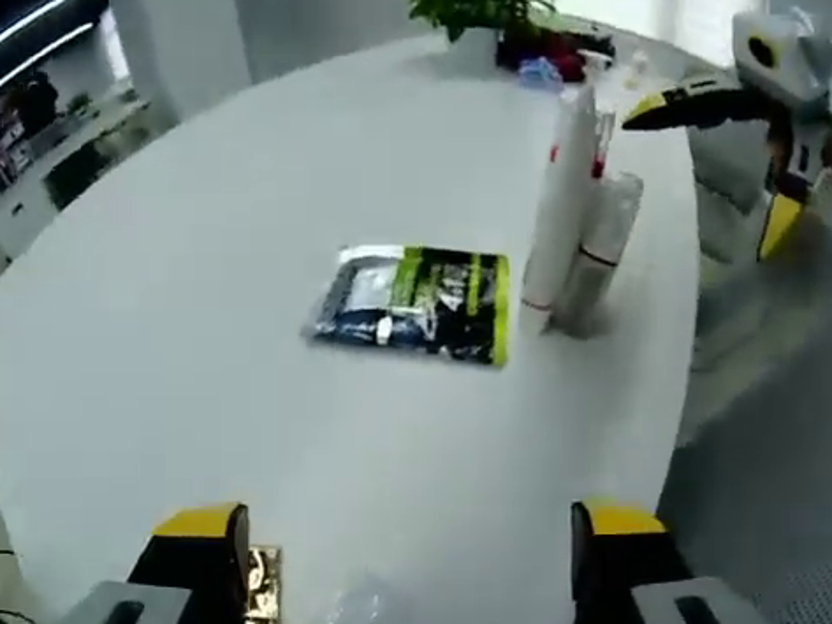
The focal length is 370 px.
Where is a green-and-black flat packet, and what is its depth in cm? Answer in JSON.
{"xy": [419, 303], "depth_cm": 30.1}
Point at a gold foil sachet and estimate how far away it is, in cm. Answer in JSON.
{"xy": [264, 591], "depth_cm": 18.4}
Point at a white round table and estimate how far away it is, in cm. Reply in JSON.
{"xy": [152, 355], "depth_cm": 29.6}
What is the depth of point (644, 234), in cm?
34.6
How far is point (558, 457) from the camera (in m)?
0.223
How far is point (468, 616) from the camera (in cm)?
17.2
